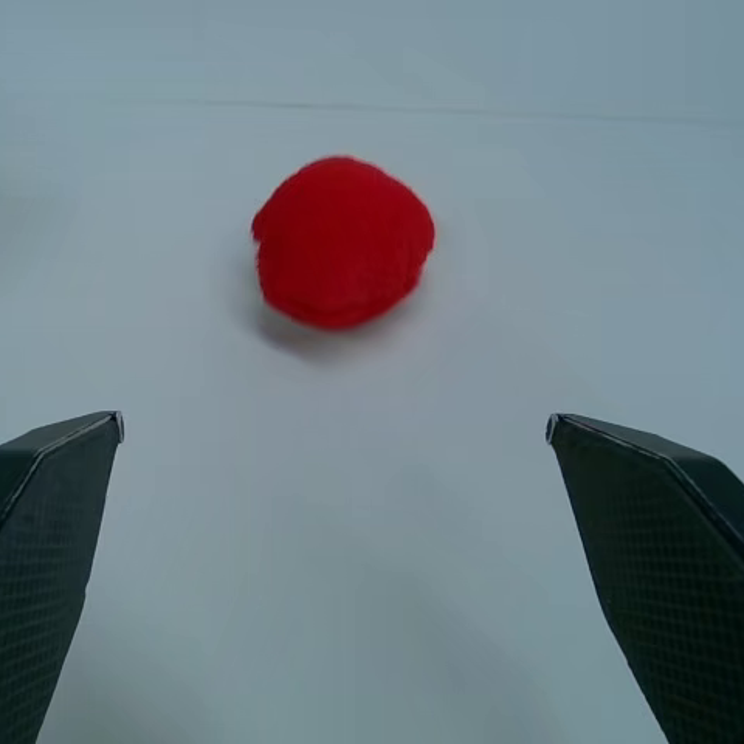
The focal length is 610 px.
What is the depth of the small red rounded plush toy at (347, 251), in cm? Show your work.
Physical span ≈ 5.9 cm
Edges: (265, 201), (411, 290)
Span in the image = √((411 − 265)² + (290 − 201)²) = 171 px
Depth = focal length × physical span / span in the image = 610 × 5.9 / 171 = 21.0 cm
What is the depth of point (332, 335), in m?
0.221
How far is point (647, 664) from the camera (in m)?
0.074
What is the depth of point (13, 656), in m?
0.063
